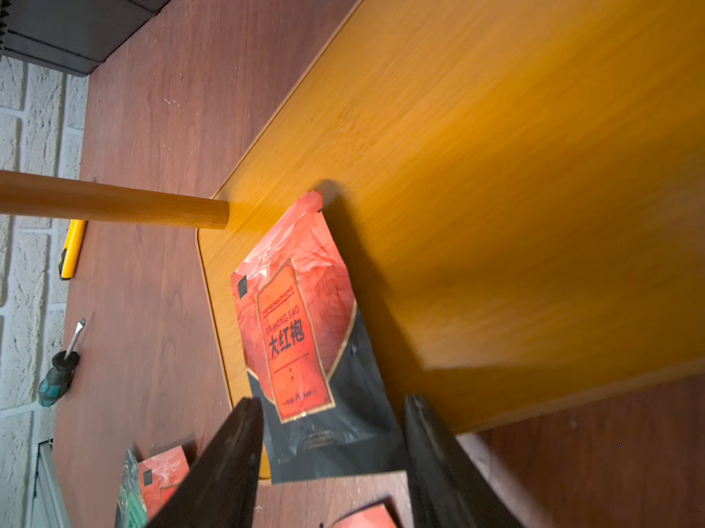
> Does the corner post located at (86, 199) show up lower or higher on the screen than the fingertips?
The corner post located at (86, 199) is higher in the image.
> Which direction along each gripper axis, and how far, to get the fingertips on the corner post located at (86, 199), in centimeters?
Move the gripper 10.2 cm to the left, 4.0 cm up and 6.1 cm forward.
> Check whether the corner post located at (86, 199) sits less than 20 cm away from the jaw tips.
Yes
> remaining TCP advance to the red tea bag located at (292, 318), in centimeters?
Looks like 3.5 cm.
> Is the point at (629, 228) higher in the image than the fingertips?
Yes.
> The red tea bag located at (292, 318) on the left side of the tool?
Yes
